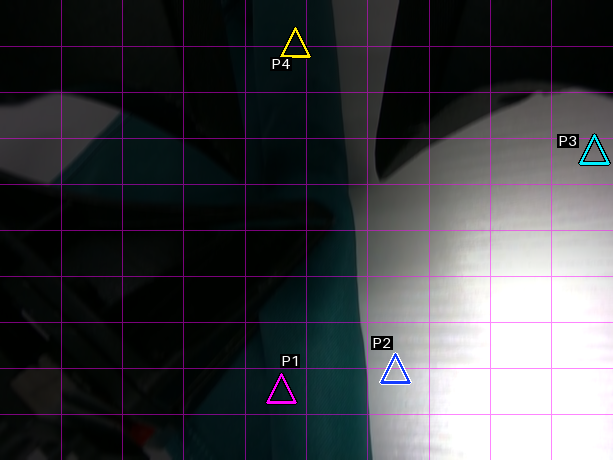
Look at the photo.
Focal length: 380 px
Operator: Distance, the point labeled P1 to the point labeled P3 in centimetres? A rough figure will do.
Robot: 15 centimetres.
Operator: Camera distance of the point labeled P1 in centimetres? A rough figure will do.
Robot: 12 centimetres.
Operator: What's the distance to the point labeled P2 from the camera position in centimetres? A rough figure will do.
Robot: 13 centimetres.
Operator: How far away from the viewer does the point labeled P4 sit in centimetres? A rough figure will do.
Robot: 17 centimetres.
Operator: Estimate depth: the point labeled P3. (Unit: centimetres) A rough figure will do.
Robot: 14 centimetres.
